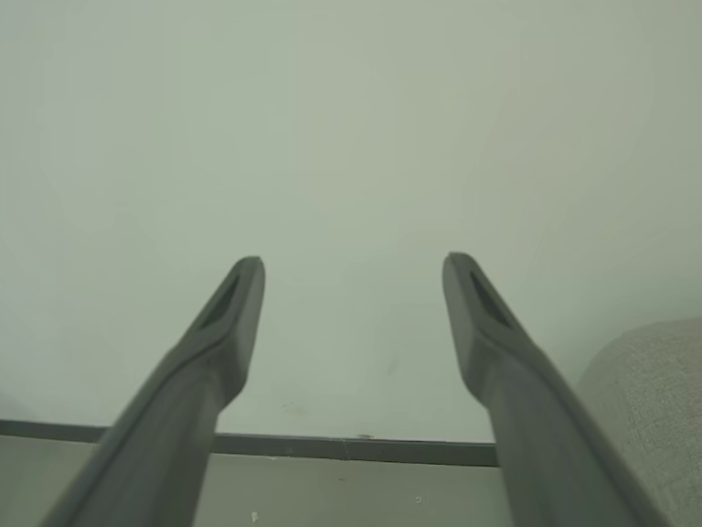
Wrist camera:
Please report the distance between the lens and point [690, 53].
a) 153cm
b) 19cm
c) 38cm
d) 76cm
c)
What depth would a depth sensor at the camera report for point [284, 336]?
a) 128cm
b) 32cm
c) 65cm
c)
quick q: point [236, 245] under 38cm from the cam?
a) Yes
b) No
b)
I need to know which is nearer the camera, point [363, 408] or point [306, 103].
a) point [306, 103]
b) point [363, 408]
a)
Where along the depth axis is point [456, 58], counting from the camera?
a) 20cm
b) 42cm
b)
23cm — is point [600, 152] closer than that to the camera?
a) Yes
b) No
b)
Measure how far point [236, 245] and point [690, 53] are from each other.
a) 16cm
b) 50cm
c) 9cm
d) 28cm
b)
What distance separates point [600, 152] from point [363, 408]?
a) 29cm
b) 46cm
b)
